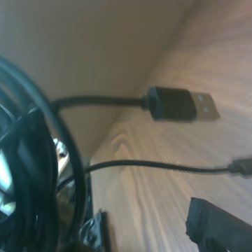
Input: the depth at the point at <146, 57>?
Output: Approximately 34 inches.
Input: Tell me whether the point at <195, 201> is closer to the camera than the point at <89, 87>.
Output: Yes.
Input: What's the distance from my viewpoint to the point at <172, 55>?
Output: Approximately 29 inches.
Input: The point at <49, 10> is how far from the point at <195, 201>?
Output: Approximately 33 inches.
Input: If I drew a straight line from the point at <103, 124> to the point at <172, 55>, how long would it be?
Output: Approximately 14 inches.
